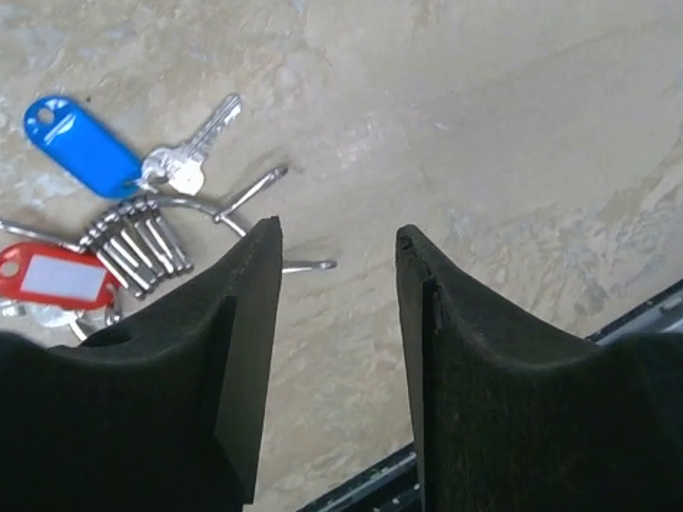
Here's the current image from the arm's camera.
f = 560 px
In pixel coordinates with the origin at the top-left and y increasing downward, which has the larger y value: the silver key @ (x=176, y=166) or the red tag @ (x=33, y=272)?
the red tag
Hand placement for shoving the blue-tagged key @ (x=62, y=129) toward the gripper: right or left side of it, from the camera's view?
left
Treated as a south-up map, would the red tag @ (x=33, y=272) lie to the north of the silver key @ (x=176, y=166)?
yes
An instruction says 'move ___ from the silver key @ (x=176, y=166) to reach the blue-tagged key @ (x=62, y=129)' in the camera's view. Which word would make it wrong, right or left?
right
If this photo were flipped top-to-bottom, would the red tag @ (x=33, y=272) appear to the right or left of the silver key @ (x=176, y=166)?
left
